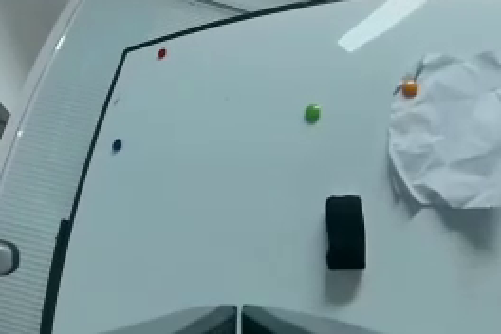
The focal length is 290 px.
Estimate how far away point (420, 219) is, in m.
0.396
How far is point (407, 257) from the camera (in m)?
0.386
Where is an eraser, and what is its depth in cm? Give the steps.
Location: (346, 230)
Edges: (345, 196), (345, 270)
Span in the image = 270 − 196 = 74 px
True span ≈ 10.9 cm
Depth = focal length × true span ÷ span in the image = 290 × 10.9 ÷ 74 = 42.7 cm
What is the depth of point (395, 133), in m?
0.453
